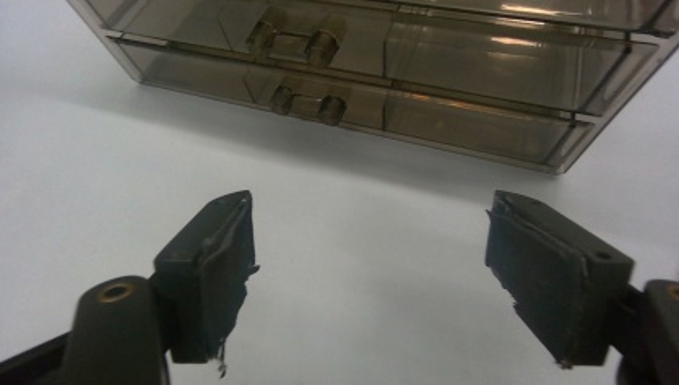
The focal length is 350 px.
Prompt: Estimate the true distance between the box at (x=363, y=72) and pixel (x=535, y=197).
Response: 9.2 cm

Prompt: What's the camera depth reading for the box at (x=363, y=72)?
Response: 14.3 cm

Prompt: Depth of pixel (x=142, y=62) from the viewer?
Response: 19.0 cm

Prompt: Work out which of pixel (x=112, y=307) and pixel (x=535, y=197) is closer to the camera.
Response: pixel (x=112, y=307)

